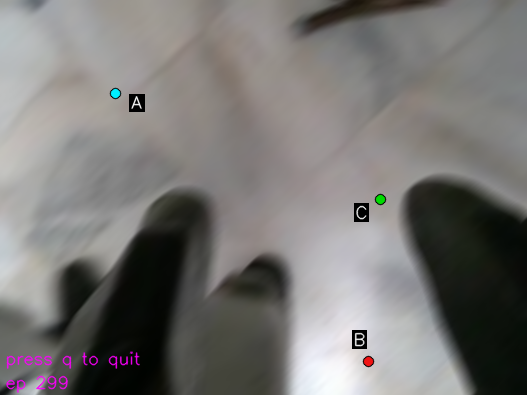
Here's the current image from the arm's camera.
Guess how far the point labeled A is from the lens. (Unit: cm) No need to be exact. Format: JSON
{"estimate_cm": 66}

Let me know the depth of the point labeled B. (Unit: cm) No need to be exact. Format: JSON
{"estimate_cm": 61}

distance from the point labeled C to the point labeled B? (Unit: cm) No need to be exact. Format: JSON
{"estimate_cm": 23}

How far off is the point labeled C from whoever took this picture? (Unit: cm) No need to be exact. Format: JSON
{"estimate_cm": 62}

